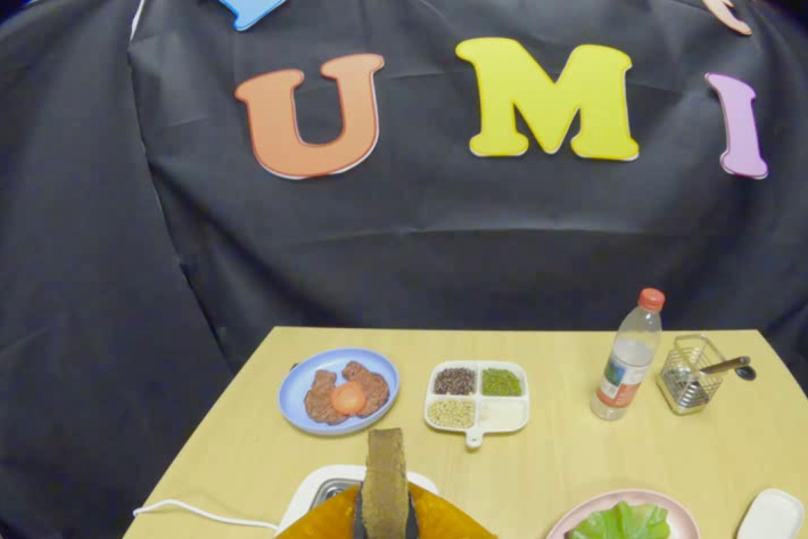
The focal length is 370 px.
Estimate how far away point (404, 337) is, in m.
0.744
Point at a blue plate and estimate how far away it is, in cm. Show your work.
Location: (331, 359)
Edge pixels: (279, 398), (398, 385)
Span in the image = sqrt((398 - 279)^2 + (398 - 385)^2) = 120 px
Physical span: about 19.9 cm
Depth = focal length * physical span / span in the image = 370 * 19.9 / 120 = 61.4 cm
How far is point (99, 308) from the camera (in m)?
0.563
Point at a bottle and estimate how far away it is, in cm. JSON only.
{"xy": [631, 359], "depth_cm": 41.3}
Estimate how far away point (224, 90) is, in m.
0.552
